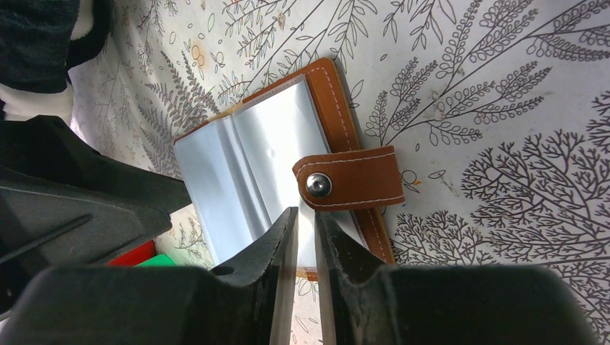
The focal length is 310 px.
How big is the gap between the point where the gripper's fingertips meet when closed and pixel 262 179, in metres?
0.029

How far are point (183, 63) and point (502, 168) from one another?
7.39 inches

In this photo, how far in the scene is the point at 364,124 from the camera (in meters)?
0.126

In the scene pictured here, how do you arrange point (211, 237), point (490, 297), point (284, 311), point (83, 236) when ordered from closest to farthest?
point (490, 297), point (284, 311), point (83, 236), point (211, 237)

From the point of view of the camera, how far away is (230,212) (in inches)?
7.27

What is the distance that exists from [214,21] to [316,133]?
0.093 m

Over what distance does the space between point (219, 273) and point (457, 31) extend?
9.7 centimetres

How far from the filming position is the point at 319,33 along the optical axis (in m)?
0.127

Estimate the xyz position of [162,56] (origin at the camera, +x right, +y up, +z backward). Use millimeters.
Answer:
(-101, 83, -214)

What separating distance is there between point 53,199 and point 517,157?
0.192 m

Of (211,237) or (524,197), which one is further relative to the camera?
(211,237)

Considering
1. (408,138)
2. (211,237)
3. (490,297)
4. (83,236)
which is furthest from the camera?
(211,237)

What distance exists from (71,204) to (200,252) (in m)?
0.136

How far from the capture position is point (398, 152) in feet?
0.392

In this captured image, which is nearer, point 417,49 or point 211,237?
point 417,49

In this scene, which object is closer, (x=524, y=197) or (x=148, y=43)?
(x=524, y=197)

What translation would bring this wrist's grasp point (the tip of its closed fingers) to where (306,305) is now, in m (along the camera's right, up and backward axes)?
(0.000, -0.061, -0.040)

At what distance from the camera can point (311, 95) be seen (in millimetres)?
126

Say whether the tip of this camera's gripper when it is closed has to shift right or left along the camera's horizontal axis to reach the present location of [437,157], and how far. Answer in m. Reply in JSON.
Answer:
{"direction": "right", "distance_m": 0.047}

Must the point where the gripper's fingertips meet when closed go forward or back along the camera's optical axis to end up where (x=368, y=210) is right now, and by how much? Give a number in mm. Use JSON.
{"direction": "back", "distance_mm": 19}

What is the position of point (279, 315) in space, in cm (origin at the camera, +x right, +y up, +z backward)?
(-0.7, -3.3, -7.4)

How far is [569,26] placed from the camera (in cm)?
7.8

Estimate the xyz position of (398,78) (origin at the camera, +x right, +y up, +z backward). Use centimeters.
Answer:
(3.2, 3.5, -11.1)

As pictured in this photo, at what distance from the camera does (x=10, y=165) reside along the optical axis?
18.1 cm

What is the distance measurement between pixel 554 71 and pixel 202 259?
0.267m

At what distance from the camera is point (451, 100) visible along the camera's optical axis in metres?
0.102

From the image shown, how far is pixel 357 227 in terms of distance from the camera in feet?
0.438
